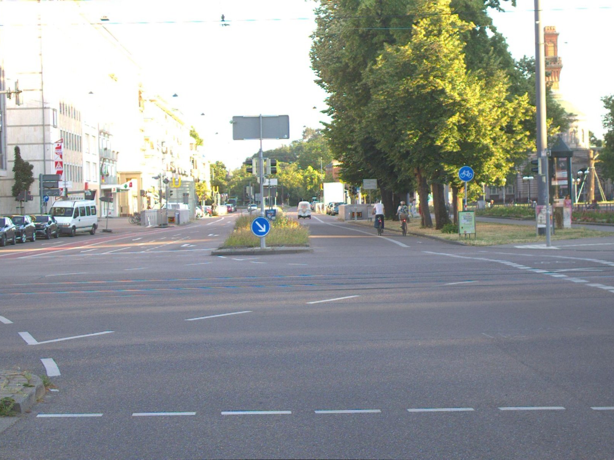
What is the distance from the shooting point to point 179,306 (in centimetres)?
1980

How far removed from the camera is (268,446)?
340 inches

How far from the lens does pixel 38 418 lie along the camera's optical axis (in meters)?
9.81

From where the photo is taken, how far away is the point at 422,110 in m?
60.3

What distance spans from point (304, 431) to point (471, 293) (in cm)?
1218

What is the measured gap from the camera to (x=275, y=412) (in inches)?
402

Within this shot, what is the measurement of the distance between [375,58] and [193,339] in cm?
5810

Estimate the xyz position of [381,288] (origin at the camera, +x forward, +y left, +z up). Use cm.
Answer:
(2289, -129, -101)

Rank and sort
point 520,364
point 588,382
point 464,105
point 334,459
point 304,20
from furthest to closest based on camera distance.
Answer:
point 464,105 → point 304,20 → point 520,364 → point 588,382 → point 334,459

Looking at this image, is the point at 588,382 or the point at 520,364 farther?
the point at 520,364

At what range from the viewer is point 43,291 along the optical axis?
2428cm

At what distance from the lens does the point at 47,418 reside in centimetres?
982

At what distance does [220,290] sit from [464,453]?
15086 mm

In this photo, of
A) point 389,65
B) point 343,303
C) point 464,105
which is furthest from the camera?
point 389,65

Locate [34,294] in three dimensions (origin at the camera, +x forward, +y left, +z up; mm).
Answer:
(23140, 4801, -1142)

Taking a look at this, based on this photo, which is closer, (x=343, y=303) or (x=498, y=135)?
(x=343, y=303)

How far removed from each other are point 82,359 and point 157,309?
558 cm

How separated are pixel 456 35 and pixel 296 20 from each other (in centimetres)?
3249

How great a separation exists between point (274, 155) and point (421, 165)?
1129 inches

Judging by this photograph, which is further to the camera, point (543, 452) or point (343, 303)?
point (343, 303)

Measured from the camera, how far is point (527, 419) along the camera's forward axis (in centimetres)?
981

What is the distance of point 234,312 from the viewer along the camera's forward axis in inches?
726

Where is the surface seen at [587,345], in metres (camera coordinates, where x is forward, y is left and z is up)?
(14.53, -3.09, -1.27)
